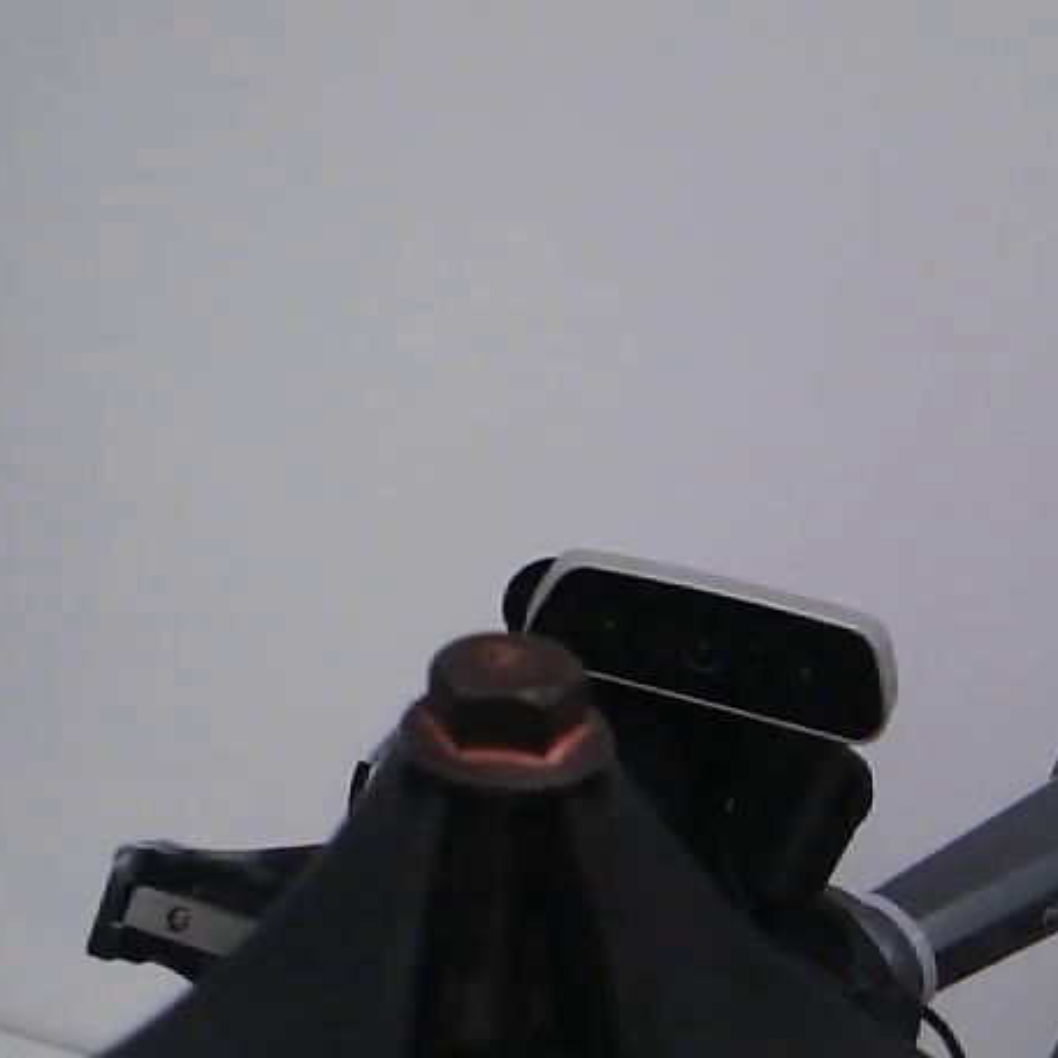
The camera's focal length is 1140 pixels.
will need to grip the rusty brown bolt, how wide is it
0.6 inches

